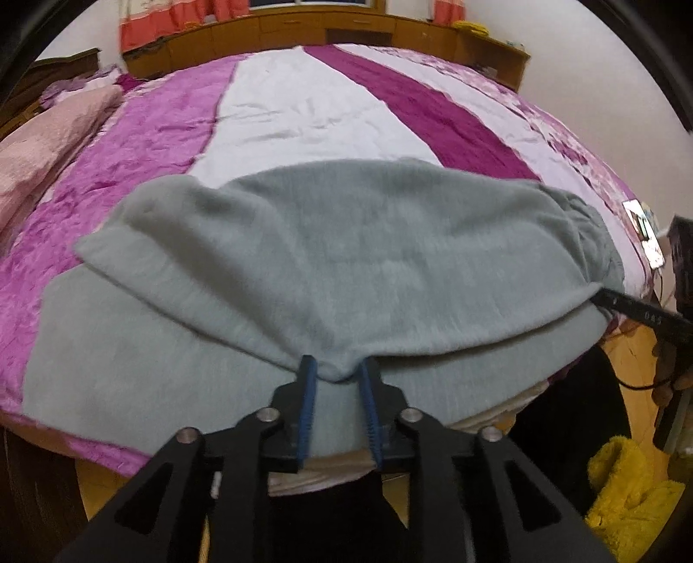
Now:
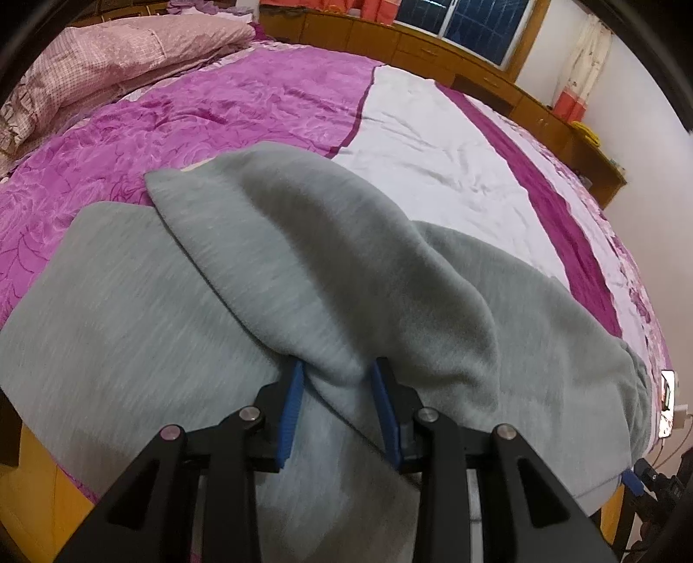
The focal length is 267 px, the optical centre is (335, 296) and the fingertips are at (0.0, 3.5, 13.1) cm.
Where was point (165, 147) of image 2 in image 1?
[81, 224]
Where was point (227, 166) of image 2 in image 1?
[116, 215]
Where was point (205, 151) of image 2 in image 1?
[105, 212]
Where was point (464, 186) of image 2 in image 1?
[305, 128]
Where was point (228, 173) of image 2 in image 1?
[113, 218]
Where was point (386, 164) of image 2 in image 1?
[229, 149]
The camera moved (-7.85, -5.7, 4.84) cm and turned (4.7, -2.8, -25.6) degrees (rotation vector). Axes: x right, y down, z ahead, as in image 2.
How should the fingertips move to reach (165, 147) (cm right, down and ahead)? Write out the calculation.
In image 1: (81, 224)
Lens distortion: too large to triangulate
Depth by eye ≈ 17.4 cm
Right of the camera ≈ -15.1 cm
Down from the camera ≈ -13.2 cm
Offset = (right, down, depth) - fingertips = (-15.1, -13.2, 17.4) - (0.0, 3.5, 13.1) = (-15.1, -16.7, 4.3) cm
Between the fingers? no
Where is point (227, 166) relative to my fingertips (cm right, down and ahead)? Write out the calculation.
In image 1: (116, 215)
Lens distortion: too large to triangulate
Depth by eye ≈ 14.5 cm
Right of the camera ≈ -6.9 cm
Down from the camera ≈ -8.3 cm
Offset = (right, down, depth) - fingertips = (-6.9, -8.3, 14.5) - (0.0, 3.5, 13.1) = (-6.9, -11.8, 1.4) cm
Between the fingers? no
